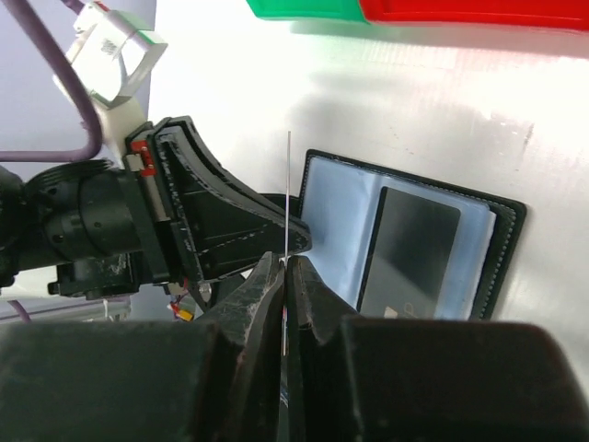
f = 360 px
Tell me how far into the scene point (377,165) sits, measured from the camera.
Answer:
23.1 cm
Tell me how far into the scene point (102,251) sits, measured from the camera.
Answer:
22.2 cm
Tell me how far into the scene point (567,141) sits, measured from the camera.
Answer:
15.1 cm
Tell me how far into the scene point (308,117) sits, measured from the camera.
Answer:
28.2 cm
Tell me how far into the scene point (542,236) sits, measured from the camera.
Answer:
15.9 cm
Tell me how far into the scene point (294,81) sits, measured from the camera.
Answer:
29.5 cm
